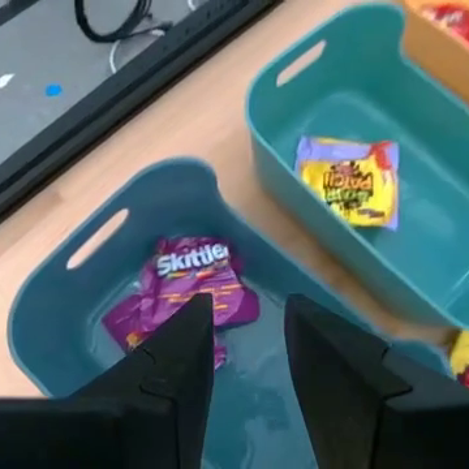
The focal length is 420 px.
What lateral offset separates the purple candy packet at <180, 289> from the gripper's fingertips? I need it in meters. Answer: left 0.036
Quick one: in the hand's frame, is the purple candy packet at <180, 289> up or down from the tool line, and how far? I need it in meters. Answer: down 0.070
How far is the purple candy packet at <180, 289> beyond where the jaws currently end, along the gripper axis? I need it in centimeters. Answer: 15.1
